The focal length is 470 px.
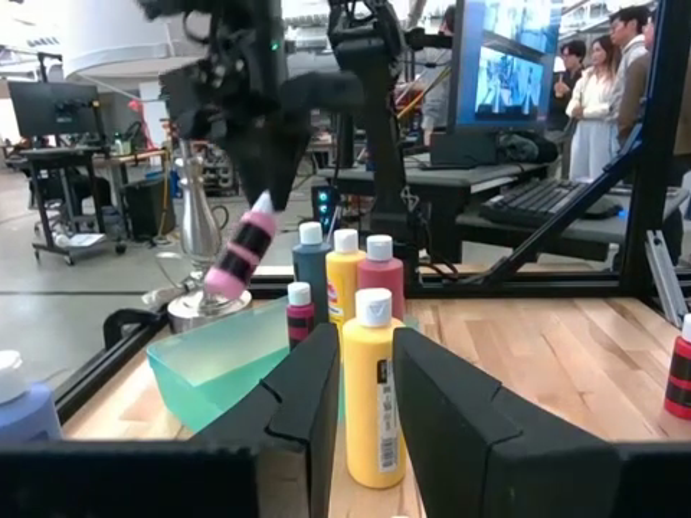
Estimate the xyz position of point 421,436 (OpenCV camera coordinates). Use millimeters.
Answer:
(14, 32, 85)

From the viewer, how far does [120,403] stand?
50.5 cm

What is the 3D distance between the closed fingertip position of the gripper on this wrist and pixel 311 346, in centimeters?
2.1

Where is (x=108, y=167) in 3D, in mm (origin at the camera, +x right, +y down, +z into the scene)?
(-1902, -733, 3643)

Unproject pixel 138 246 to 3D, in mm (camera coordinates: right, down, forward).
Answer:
(-1694, -100, 3731)

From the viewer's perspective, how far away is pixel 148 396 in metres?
0.519

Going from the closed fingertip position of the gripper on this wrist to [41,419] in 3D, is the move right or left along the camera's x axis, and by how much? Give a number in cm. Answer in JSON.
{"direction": "left", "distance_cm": 19.1}

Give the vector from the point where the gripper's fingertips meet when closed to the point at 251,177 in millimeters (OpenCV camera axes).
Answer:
(-87, -90, 290)

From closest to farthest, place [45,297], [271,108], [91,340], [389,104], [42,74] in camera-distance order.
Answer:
[271,108]
[389,104]
[91,340]
[45,297]
[42,74]

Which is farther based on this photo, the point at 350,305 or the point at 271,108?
the point at 350,305

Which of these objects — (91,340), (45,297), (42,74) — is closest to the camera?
(91,340)

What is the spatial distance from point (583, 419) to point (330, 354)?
464mm

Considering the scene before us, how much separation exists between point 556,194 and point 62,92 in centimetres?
359.2

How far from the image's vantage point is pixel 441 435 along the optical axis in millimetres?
75

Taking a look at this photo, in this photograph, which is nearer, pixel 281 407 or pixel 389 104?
pixel 281 407

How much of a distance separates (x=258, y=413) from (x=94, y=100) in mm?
4068

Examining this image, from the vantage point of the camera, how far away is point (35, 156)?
11.138 ft

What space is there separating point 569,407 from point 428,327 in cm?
21.9

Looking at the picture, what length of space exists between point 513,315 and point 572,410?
0.727ft

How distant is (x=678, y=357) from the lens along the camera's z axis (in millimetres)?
453

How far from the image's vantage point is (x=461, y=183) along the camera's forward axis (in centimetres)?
104.2

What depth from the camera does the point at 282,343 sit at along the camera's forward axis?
23.95 inches

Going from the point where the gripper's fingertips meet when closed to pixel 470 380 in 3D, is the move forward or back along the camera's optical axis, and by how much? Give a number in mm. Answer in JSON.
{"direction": "back", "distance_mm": 33}

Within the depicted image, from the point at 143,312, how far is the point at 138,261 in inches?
118.10

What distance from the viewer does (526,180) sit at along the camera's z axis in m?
1.220

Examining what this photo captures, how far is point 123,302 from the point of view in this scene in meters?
2.716

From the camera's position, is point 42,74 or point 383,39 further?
point 42,74
